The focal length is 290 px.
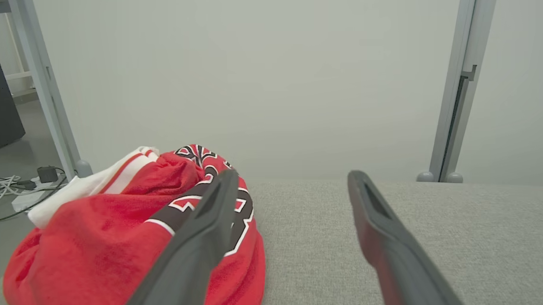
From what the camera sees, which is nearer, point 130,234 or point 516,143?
point 130,234

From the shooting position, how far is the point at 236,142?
0.761 meters

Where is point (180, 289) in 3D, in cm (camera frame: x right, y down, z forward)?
(-2.0, 3.1, 6.5)

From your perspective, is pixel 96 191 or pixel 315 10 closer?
pixel 96 191

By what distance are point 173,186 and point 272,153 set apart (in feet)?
1.635

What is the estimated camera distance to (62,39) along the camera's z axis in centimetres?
74.4

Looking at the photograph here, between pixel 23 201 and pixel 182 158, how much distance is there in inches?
47.20

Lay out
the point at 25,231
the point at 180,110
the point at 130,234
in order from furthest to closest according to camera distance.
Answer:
the point at 25,231 → the point at 180,110 → the point at 130,234

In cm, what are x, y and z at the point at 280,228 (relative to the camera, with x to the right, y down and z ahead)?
(1.1, 8.8, 32.9)

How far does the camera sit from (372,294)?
23.2cm

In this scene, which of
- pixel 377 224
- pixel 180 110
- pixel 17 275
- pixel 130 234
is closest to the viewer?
pixel 377 224

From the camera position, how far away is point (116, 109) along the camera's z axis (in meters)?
0.793

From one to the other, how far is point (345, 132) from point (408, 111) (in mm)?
154

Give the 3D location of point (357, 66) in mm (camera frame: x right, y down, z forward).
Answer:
(191, -192, 626)

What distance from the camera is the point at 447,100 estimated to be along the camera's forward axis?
2.019 ft

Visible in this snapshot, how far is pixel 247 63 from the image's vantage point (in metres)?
0.675

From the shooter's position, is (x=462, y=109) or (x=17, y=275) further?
(x=462, y=109)

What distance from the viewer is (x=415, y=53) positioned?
591 millimetres

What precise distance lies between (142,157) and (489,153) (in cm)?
73.7

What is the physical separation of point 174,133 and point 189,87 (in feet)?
0.442

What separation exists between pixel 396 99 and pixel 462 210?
0.364 m

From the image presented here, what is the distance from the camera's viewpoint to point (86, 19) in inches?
27.97

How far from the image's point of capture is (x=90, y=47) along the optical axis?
29.03 inches
